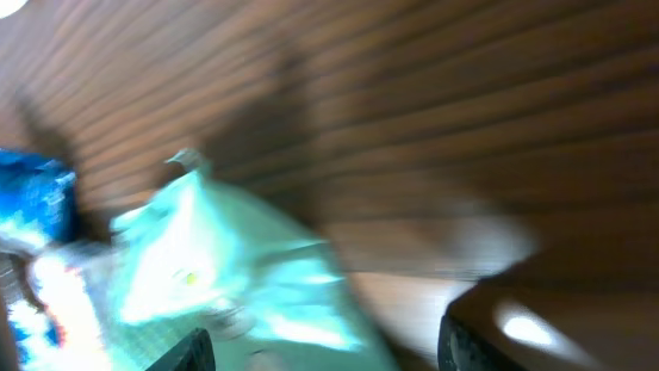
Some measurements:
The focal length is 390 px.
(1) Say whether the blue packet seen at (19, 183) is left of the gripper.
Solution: yes
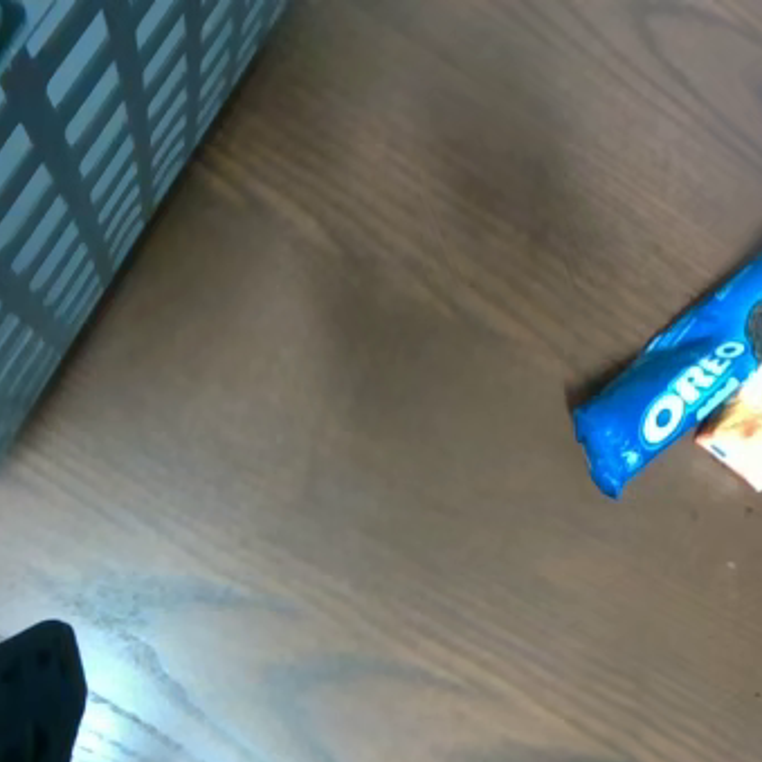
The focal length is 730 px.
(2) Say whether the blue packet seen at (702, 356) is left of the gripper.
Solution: no
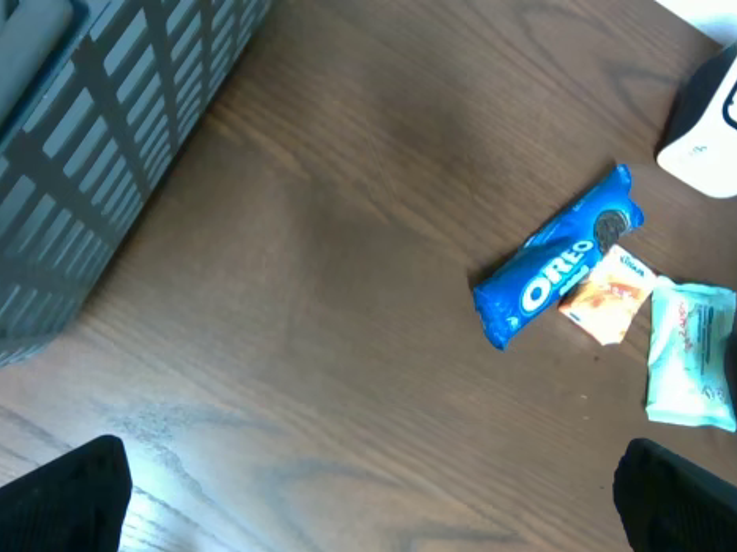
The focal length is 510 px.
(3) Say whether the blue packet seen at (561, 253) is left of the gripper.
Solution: no
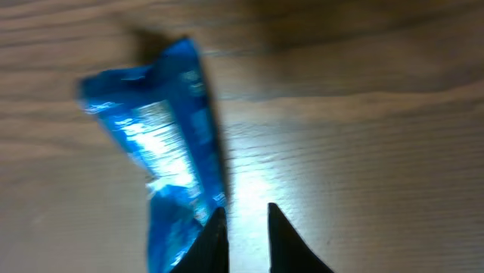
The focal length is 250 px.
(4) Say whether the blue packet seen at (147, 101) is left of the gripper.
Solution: yes
